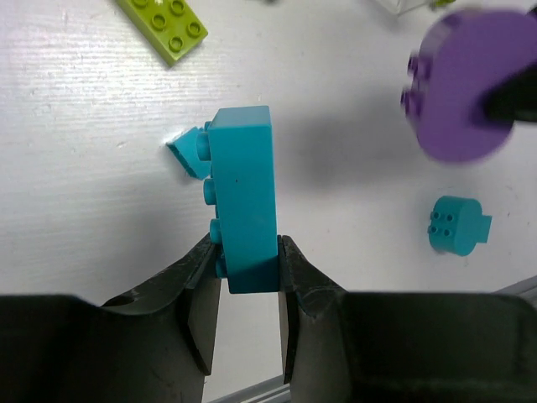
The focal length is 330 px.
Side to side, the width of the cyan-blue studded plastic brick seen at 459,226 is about 2.6 inches.
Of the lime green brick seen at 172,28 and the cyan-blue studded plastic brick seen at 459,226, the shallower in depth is the lime green brick.
